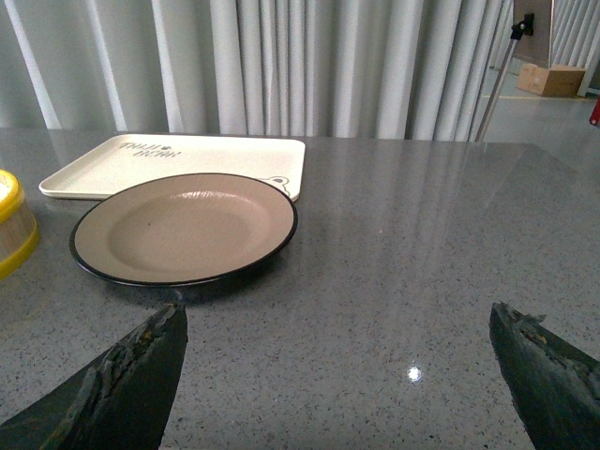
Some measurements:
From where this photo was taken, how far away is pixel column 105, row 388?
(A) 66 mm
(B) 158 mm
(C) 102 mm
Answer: (A) 66 mm
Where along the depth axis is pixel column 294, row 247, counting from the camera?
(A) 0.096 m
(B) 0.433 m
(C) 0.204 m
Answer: (B) 0.433 m
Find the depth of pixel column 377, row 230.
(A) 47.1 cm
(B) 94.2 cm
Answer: (A) 47.1 cm
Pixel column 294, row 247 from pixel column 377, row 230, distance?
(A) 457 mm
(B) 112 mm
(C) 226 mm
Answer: (B) 112 mm
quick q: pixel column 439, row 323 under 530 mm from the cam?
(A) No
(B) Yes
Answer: (B) Yes
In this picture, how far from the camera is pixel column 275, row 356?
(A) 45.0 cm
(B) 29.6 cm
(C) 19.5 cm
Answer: (B) 29.6 cm
